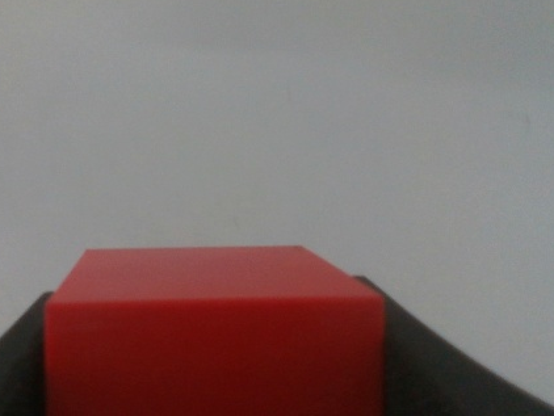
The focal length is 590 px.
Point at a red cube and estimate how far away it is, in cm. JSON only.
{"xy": [233, 331], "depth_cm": 10.2}
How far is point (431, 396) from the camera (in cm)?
7.8
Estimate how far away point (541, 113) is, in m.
0.27
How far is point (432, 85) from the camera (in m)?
0.27
